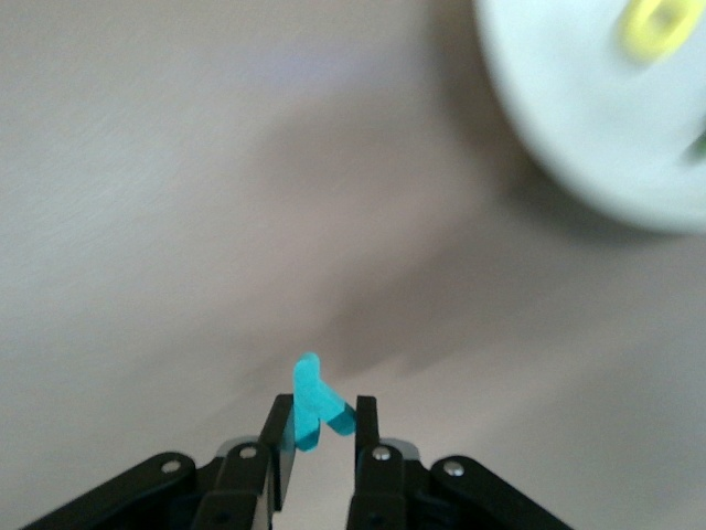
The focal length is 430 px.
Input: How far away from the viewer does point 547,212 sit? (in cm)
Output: 18.7cm
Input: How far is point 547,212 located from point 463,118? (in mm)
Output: 56mm
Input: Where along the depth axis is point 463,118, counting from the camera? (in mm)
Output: 173mm
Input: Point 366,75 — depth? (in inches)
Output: 6.5in
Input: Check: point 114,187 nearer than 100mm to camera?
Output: Nope
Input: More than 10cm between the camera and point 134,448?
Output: Yep
